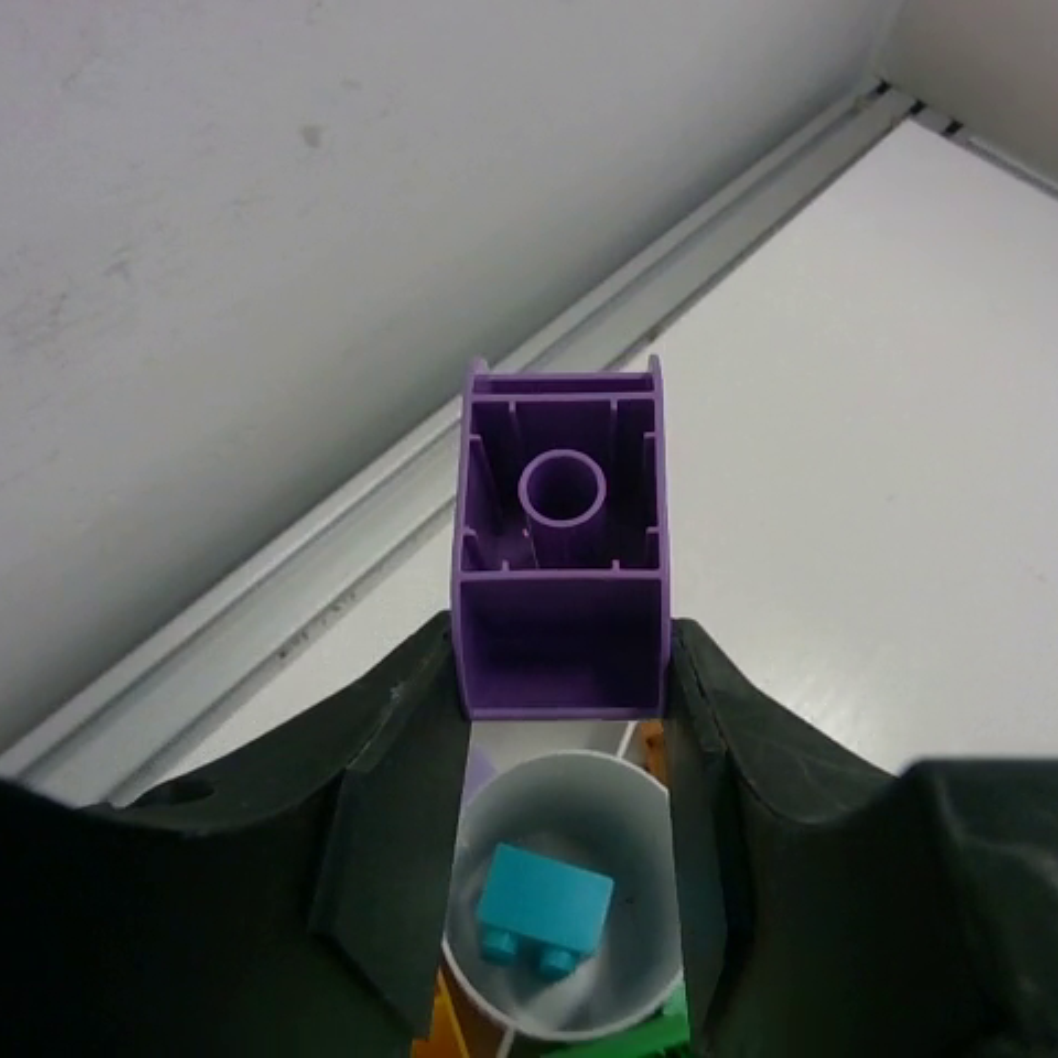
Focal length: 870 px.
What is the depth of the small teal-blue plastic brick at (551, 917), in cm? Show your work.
Actual size ≈ 3.1 cm
Edges: (480, 897), (603, 933)
Apparent size = √((603 - 480)² + (933 - 897)²) = 128 px
Depth = focal length × actual size / apparent size = 870 × 3.1 / 128 = 21.1 cm
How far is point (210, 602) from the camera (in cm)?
36.4
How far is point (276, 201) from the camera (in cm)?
29.5
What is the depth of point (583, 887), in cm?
21.6
